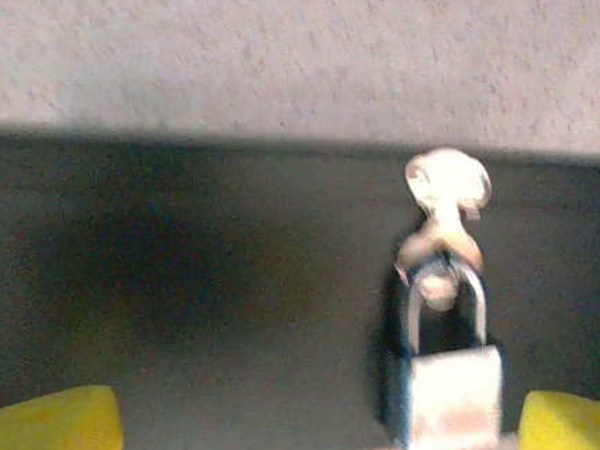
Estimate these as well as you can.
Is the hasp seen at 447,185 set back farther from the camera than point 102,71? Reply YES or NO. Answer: NO
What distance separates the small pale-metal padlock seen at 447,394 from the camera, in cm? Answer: 14.1 centimetres
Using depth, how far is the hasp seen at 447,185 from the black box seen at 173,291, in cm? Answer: 7.8 centimetres
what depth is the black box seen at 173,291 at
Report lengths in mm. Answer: 140 millimetres
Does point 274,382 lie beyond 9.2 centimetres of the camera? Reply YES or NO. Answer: YES
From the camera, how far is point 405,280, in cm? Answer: 14.4 centimetres
